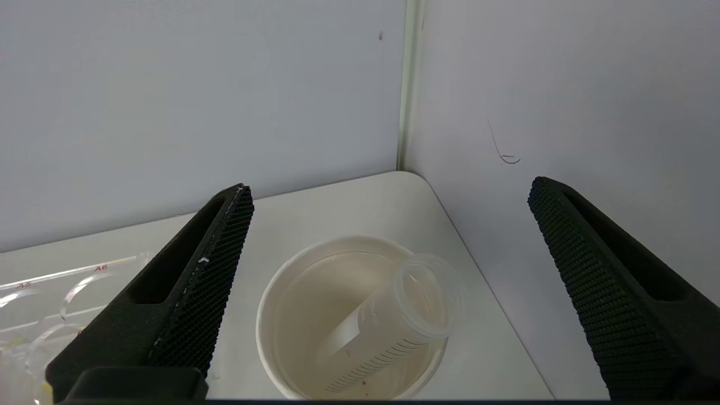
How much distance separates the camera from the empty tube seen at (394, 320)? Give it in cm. About 13.9 centimetres.
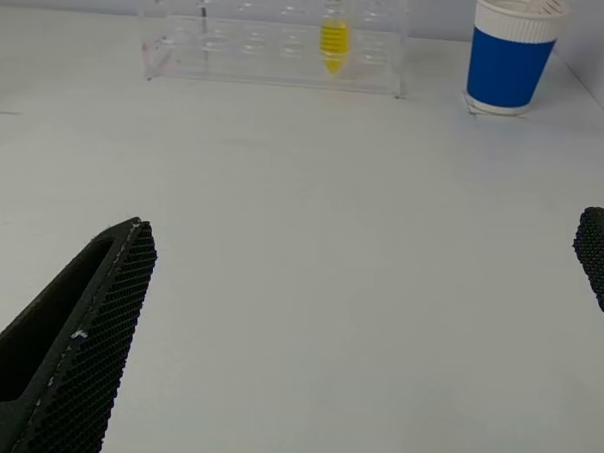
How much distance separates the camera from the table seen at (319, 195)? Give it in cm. About 38.2 centimetres.
